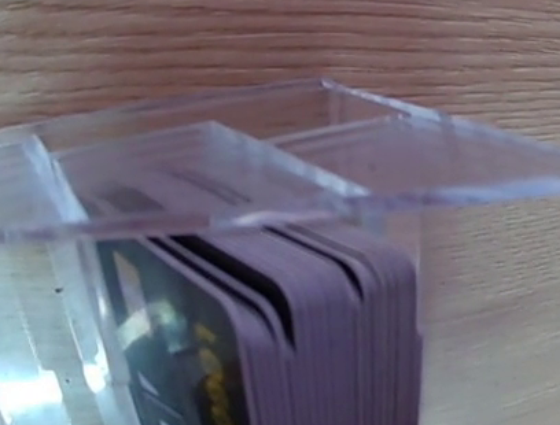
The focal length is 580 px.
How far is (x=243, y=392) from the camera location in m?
0.069

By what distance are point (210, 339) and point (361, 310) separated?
2.0 centimetres

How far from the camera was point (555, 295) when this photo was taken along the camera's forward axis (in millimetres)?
149

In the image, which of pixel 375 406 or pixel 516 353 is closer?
pixel 375 406

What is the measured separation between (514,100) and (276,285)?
86 mm

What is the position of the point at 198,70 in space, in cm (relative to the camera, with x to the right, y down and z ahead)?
(-1.6, -2.7, 11.0)

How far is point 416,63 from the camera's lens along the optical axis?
117 mm

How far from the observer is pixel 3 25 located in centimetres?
9.9

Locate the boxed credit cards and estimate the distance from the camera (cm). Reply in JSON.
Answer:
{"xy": [290, 363], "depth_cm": 6.8}

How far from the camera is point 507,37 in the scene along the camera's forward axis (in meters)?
0.118

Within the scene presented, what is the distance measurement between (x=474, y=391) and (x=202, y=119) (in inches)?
4.31

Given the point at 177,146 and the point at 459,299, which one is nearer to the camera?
the point at 177,146

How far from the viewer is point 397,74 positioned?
11.7 cm

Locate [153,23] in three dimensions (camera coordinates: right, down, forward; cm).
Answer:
(-2.4, -3.6, 10.5)

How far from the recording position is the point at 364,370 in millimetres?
70

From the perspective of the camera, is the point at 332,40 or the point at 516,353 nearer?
the point at 332,40

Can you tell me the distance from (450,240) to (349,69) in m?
0.049

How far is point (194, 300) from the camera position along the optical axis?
74 mm
